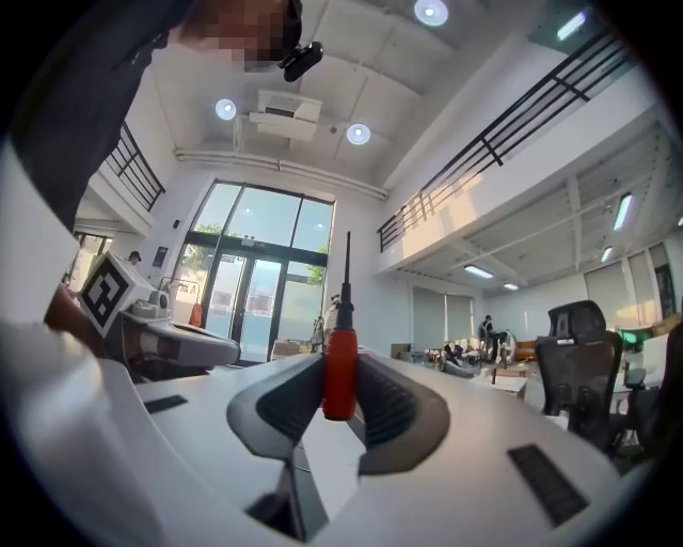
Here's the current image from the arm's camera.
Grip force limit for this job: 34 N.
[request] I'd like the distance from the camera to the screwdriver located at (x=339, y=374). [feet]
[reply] 0.3
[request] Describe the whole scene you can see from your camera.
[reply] A red and black screwdriver points upward between the dark jaws in the foreground, and a person in dark clothing with a blurred face leans in at the upper left. Behind them is a bright, white-walled room with tall glass doors and windows, railings along an upper level and round ceiling lights. Black mesh office chairs and cluttered work areas are on the right, and a black-and-white square marker is on the left.
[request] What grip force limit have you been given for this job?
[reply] The grip force limit for this job is 34 N.
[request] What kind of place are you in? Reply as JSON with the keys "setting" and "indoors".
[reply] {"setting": "large open workspace with a high ceiling and an upper level", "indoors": true}
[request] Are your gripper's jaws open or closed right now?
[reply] Closed around an object
